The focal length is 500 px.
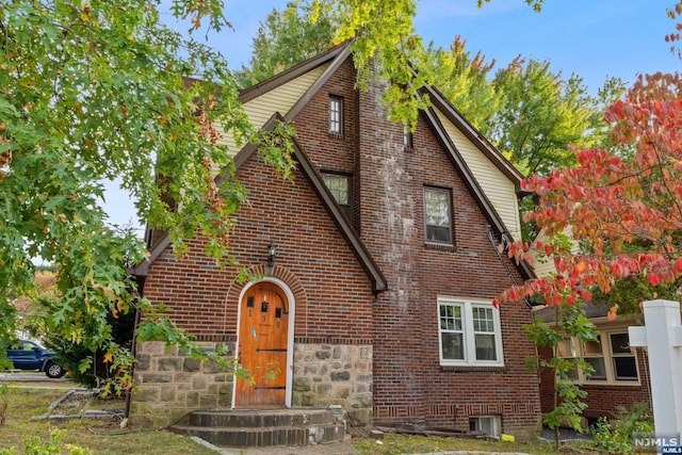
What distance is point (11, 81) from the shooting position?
12.4 ft

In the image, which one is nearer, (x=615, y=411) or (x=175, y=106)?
(x=175, y=106)

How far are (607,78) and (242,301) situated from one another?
77.5 feet

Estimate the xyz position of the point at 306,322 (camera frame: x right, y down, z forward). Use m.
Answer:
(-0.66, 1.81, 9.62)

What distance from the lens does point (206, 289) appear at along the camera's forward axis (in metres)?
9.06

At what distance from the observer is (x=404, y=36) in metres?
9.33

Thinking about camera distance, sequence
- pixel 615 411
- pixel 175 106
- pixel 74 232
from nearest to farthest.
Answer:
1. pixel 74 232
2. pixel 175 106
3. pixel 615 411

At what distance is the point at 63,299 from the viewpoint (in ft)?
11.5

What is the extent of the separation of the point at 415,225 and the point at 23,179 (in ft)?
32.0

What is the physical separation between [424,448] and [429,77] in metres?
6.68

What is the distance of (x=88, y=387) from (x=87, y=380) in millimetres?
611

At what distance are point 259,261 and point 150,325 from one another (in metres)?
5.66

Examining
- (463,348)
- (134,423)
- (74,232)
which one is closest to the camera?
(74,232)

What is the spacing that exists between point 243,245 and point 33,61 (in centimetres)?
545

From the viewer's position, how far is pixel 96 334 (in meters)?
3.99

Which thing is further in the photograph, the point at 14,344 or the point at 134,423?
the point at 134,423

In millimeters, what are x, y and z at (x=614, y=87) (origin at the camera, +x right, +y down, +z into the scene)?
(13599, -6946, 25109)

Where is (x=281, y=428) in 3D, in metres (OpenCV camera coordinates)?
(-0.91, 3.08, 7.73)

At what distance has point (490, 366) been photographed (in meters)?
11.8

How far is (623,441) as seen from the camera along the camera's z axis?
31.0 feet

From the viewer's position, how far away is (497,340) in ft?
39.7

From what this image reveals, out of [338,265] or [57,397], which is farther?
[57,397]

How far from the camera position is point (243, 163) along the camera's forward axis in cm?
984
